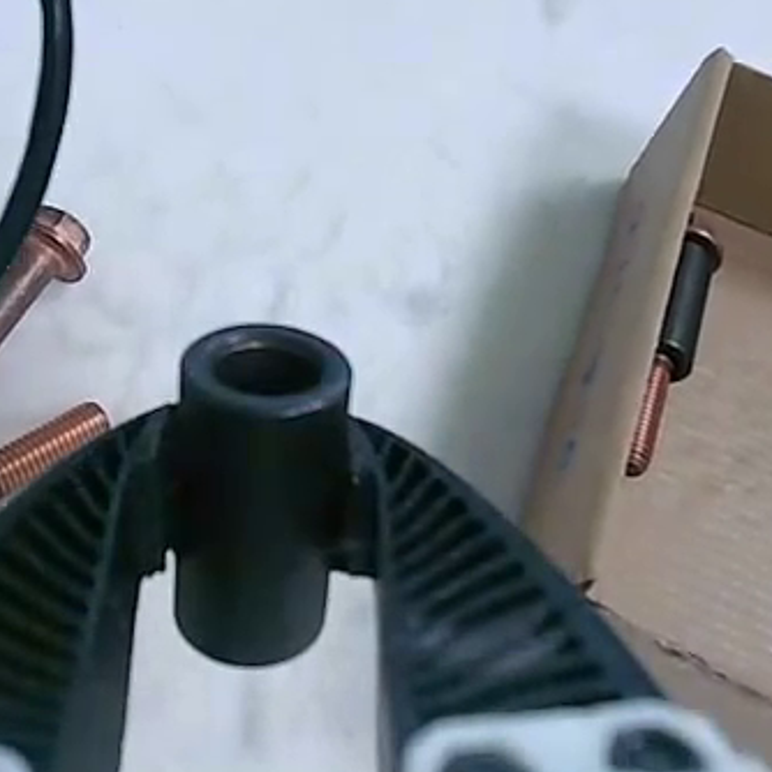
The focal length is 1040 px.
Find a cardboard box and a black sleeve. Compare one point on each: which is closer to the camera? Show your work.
Cardboard box: at (585, 389), depth ≈ 24.0 cm
Black sleeve: at (264, 528), depth ≈ 12.1 cm
Comparison: 12.1 < 24.0
Closer to the camera: black sleeve
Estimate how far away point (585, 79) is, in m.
0.331
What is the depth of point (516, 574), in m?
0.100
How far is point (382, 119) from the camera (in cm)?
30.7
